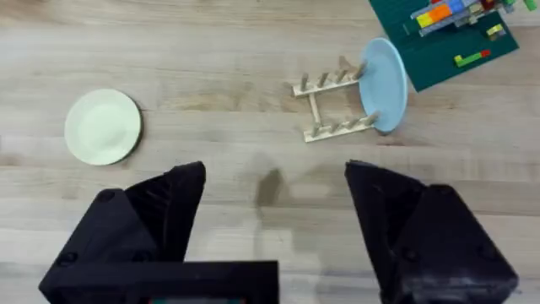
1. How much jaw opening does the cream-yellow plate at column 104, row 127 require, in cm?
12.0 cm.
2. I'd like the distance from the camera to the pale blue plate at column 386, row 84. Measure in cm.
37.4 cm.
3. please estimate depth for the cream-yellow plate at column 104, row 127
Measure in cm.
45.7 cm.
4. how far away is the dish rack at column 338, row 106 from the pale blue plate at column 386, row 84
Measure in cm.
8.7 cm.
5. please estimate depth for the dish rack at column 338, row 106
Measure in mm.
448 mm.
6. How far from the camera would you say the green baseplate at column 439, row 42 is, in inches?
17.7 in.
